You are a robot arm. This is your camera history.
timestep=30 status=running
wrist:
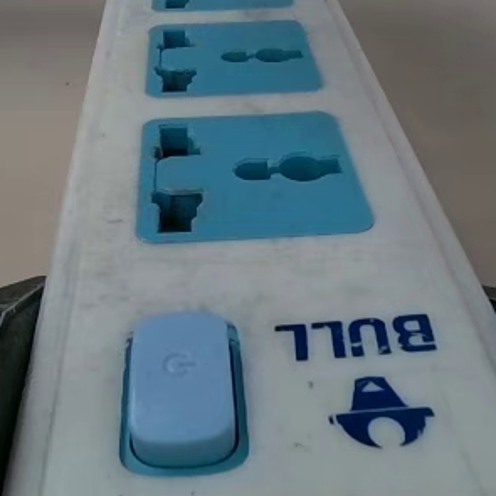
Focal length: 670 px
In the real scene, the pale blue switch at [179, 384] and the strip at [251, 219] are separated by 0.028 m, point to point.
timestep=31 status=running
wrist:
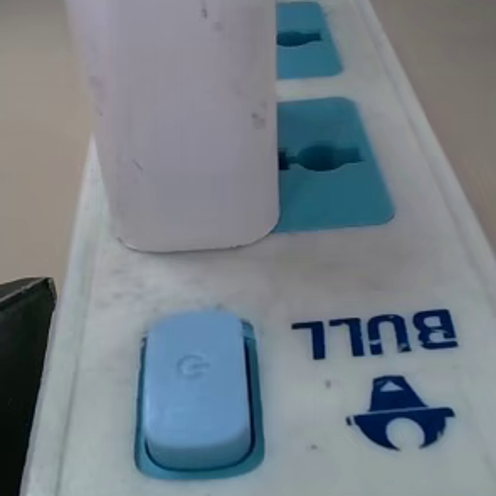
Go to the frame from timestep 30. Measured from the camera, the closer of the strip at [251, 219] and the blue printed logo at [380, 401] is the blue printed logo.
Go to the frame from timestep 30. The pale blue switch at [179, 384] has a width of 0.010 m.
